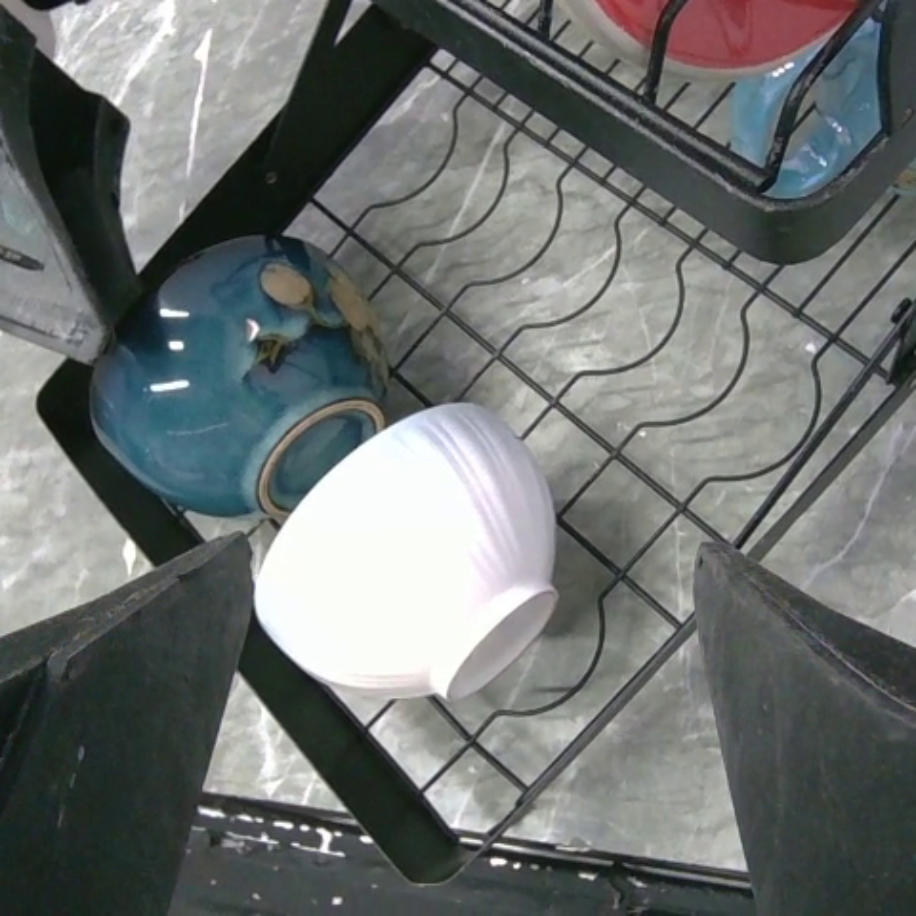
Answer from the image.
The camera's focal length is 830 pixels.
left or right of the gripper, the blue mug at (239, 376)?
Left.
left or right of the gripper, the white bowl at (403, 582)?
Left.
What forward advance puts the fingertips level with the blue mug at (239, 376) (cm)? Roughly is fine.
13 centimeters.
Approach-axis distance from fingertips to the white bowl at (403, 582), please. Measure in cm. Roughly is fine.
6 centimeters.
